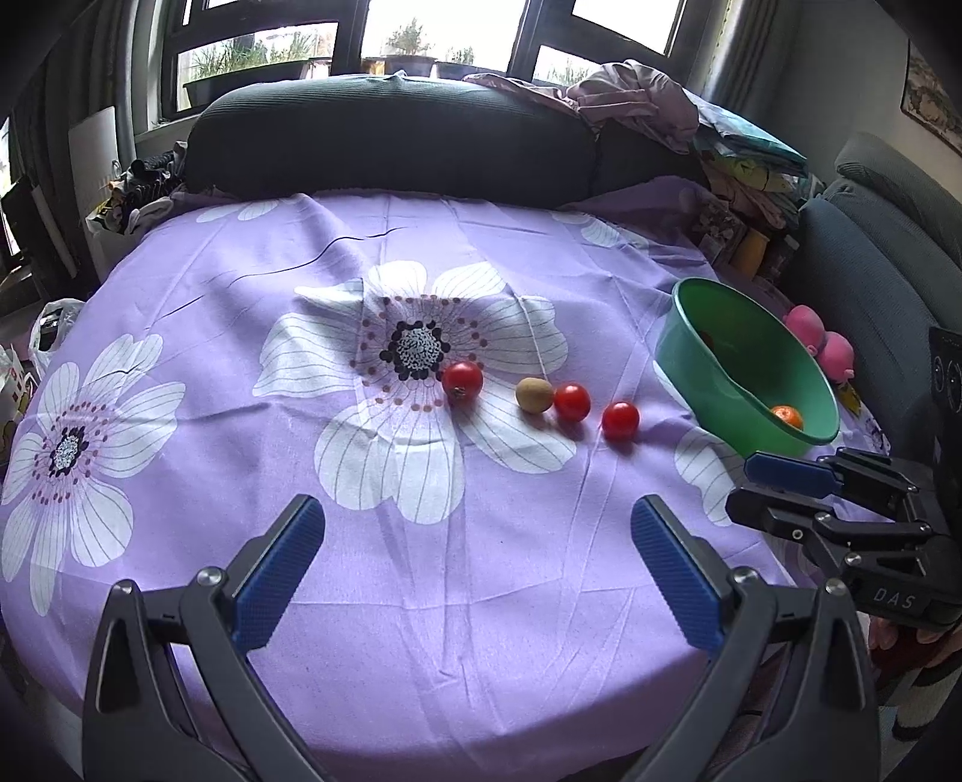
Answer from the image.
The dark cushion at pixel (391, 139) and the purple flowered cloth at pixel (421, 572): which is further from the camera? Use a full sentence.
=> Of the dark cushion at pixel (391, 139) and the purple flowered cloth at pixel (421, 572), the more distant from the viewpoint is the dark cushion.
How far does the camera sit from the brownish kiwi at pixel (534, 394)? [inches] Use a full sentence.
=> The brownish kiwi at pixel (534, 394) lies at roughly 9.8 inches from the camera.
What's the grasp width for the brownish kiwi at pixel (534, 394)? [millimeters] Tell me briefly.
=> The brownish kiwi at pixel (534, 394) measures 27 millimeters across.
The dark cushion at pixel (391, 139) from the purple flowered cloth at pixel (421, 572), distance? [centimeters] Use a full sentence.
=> The segment joining the dark cushion at pixel (391, 139) and the purple flowered cloth at pixel (421, 572) has a length of 59.6 centimeters.
